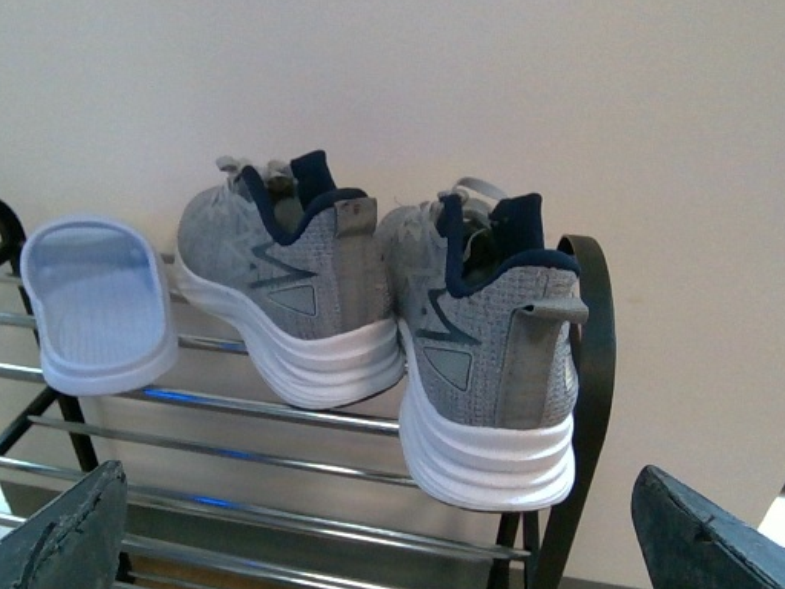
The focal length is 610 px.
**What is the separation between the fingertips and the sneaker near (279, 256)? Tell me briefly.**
It's 23.2 cm.

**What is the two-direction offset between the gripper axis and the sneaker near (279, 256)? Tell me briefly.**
Shift 3.5 cm to the left and 5.0 cm down.

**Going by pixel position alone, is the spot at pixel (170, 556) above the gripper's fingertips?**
No.

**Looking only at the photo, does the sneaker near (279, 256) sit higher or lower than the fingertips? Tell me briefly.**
In the photo, the sneaker near (279, 256) appears higher than the fingertips.

